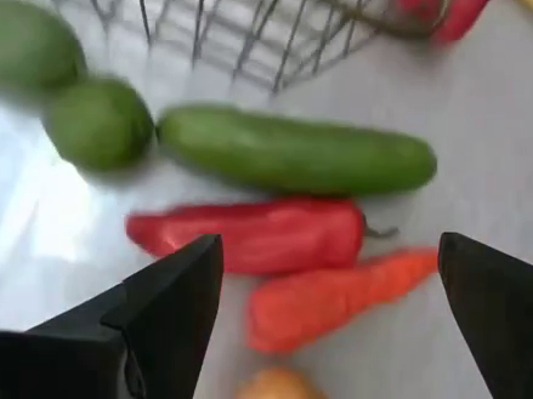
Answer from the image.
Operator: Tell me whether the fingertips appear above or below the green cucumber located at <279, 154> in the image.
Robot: Below.
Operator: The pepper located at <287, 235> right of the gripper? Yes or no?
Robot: No.
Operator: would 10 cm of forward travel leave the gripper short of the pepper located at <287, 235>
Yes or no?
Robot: No.
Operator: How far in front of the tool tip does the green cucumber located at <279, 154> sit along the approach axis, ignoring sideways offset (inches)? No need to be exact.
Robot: 4 in.
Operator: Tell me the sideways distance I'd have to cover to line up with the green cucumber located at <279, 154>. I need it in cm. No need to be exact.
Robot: 2 cm to the left.
